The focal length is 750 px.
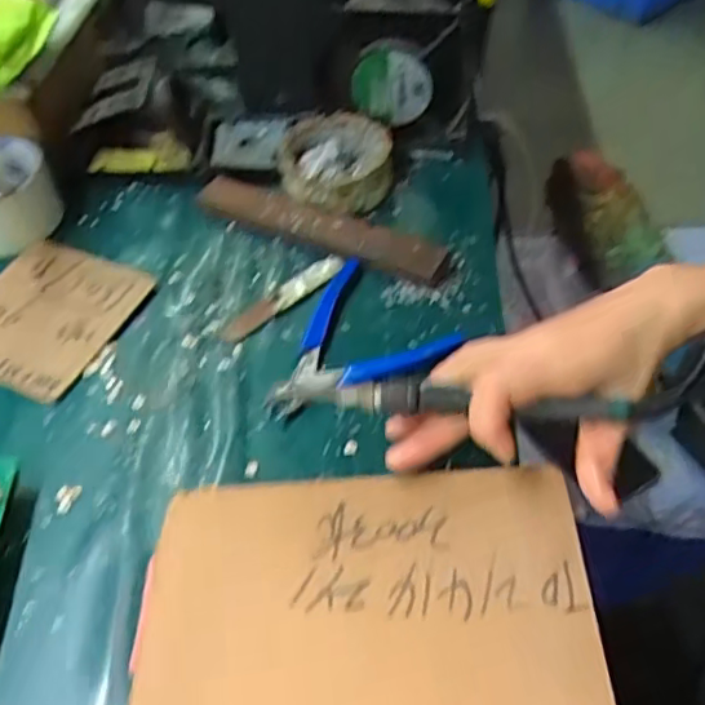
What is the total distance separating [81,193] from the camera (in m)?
0.596

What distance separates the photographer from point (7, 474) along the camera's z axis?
419 mm

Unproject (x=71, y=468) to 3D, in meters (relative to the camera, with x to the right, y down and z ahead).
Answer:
(-0.166, 0.068, 0.441)

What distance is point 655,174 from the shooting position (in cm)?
164.9

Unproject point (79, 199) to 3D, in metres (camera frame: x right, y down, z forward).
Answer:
(-0.217, -0.121, 0.592)

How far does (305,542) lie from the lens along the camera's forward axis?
1.247 ft

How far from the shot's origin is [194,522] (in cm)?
38.2

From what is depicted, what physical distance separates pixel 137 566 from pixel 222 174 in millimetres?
319

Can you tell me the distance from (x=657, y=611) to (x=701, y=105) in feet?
4.696

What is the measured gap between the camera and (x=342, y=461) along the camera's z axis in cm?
43.3

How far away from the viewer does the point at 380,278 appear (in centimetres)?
51.4

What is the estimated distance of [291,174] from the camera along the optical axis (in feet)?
1.844

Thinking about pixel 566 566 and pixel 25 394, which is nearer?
pixel 566 566

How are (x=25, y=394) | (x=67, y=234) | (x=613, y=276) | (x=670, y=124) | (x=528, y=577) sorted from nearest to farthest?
(x=528, y=577)
(x=25, y=394)
(x=67, y=234)
(x=613, y=276)
(x=670, y=124)

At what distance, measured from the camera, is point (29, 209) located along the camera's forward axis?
0.554 metres

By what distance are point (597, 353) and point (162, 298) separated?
0.982 ft

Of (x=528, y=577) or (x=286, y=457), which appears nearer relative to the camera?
(x=528, y=577)

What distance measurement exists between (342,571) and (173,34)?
0.557 metres

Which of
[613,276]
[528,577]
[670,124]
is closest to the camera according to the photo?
[528,577]

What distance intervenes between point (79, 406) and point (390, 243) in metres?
0.236

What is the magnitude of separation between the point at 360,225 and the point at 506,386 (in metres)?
0.221

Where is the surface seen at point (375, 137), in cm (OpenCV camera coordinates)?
(1.7, -16.4, 57.0)

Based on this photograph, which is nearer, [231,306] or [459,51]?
[231,306]
